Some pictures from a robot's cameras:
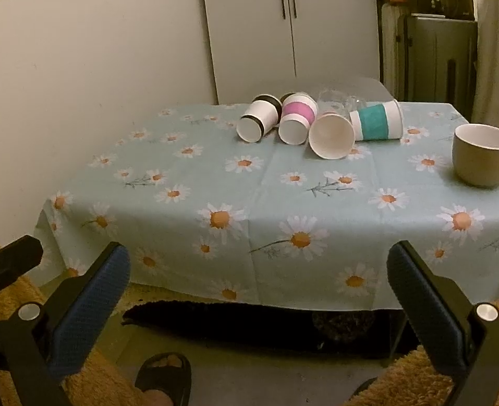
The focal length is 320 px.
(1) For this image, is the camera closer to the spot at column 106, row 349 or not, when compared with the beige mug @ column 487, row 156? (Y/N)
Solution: N.
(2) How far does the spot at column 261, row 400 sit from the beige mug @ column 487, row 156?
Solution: 0.59 metres.
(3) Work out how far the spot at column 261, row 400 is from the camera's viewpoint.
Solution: 0.57 metres.
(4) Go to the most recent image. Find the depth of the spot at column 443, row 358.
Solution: 0.07 metres.
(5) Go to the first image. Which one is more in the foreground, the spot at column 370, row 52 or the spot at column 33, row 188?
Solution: The spot at column 33, row 188.
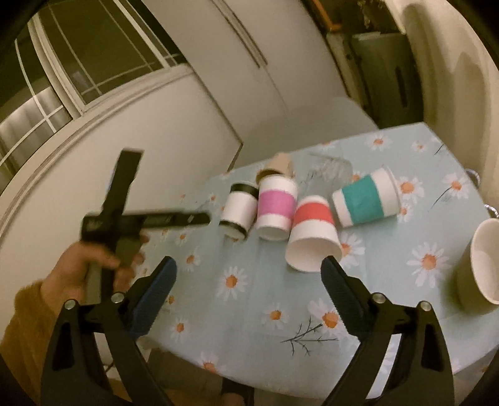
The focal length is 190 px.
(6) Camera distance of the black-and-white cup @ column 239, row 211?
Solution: 0.34 metres.
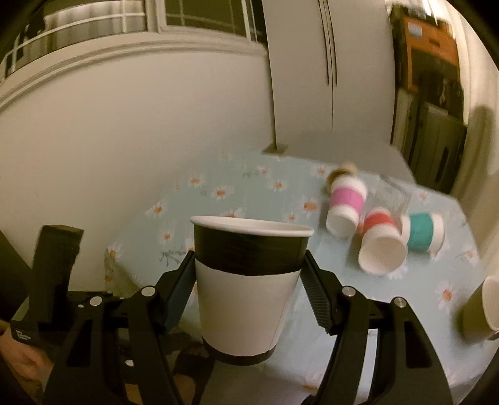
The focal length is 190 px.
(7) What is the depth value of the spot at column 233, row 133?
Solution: 1.16 metres.
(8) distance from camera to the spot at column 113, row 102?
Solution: 0.47 metres.
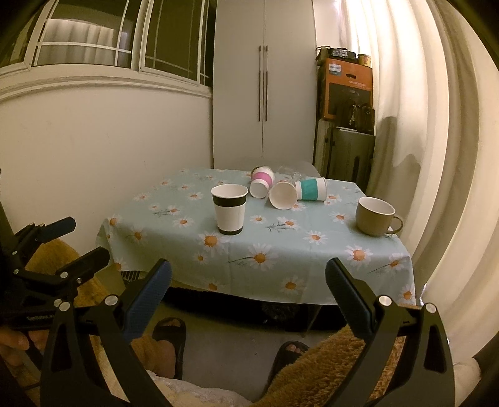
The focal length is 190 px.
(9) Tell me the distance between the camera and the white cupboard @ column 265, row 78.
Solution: 1.50 metres.
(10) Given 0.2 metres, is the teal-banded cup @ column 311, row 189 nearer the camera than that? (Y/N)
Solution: N.
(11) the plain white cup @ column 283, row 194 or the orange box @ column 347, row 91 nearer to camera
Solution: The plain white cup.
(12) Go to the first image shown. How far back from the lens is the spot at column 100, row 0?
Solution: 0.89 metres.
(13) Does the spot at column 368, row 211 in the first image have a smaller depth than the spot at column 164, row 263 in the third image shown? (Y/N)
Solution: N.
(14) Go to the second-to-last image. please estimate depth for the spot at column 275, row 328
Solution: 0.09 metres.
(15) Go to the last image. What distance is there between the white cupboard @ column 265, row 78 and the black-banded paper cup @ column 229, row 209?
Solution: 1.67 metres.
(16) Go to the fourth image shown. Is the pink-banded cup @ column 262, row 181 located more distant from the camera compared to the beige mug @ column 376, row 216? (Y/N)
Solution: Y.
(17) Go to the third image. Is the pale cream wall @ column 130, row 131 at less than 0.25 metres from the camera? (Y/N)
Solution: N.
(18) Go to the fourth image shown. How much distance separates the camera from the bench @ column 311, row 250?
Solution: 0.35 metres.
